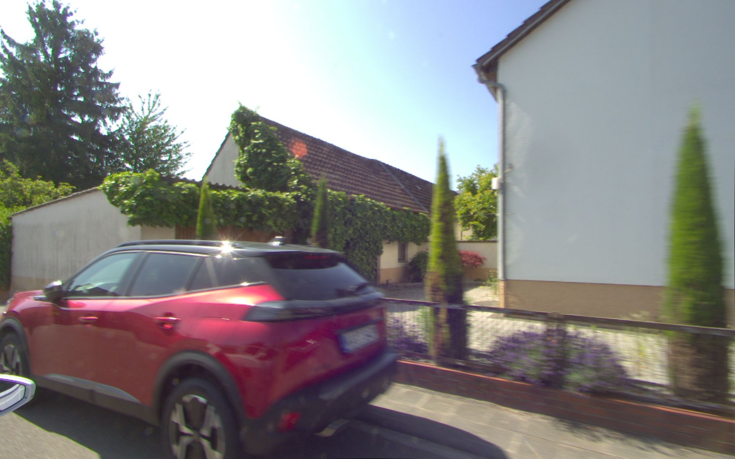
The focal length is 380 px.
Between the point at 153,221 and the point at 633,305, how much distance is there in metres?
8.50

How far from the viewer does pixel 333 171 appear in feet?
41.2

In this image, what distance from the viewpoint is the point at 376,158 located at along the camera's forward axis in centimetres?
1859

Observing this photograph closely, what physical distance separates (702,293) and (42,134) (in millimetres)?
34647

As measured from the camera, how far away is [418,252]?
15.4 metres

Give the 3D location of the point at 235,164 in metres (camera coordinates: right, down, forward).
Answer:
(-4.19, -2.20, 11.92)

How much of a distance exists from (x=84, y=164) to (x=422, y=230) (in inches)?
993

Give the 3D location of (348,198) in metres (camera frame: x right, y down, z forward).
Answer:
(-0.56, -1.08, 10.97)

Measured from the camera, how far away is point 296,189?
9897 millimetres

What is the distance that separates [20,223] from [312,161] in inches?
321

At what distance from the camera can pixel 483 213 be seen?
1591 centimetres

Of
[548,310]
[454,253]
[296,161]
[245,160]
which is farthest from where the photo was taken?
[245,160]

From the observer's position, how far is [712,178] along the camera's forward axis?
2.95m

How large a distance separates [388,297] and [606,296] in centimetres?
590

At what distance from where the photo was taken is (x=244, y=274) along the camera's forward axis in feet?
8.24

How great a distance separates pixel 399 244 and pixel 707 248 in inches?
531

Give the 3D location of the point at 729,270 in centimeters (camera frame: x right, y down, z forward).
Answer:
(277, 25, 288)

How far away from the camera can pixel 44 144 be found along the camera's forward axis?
26.0 meters

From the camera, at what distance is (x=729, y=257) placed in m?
2.90

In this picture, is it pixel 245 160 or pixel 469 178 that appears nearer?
pixel 245 160

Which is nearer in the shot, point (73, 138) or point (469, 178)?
point (469, 178)

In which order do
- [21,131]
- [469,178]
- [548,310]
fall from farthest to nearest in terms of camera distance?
[21,131] → [469,178] → [548,310]
